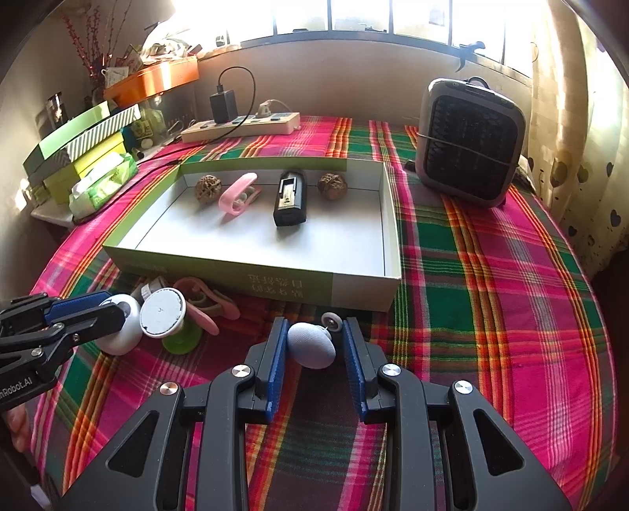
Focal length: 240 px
Query: Estimate the camera's range to the shallow green-and-white box at (291,281).
Result: Around 0.139 m.
Query: Given the small grey heater at (470,142) and the surface at (141,287), return the one farther from the camera.
Result: The small grey heater at (470,142).
Query: Given the surface at (280,74) and the surface at (287,264), return the one farther from the camera.
Result: The surface at (280,74).
Query: Work out how far the surface at (181,128) is from the camera's viewpoint.
Result: Around 0.518 m.
Query: I'd like to know the distance between the small grey heater at (470,142) and the surface at (142,158).
Result: Around 0.605 m.
Query: what's the real distance the surface at (181,128) to the shallow green-and-white box at (291,281)
Result: Around 0.642 m.
Query: What's the distance to the surface at (302,186) from the camera position?
Result: Around 0.216 m.
Query: i need the depth for the surface at (142,158)
Result: Around 0.413 m.
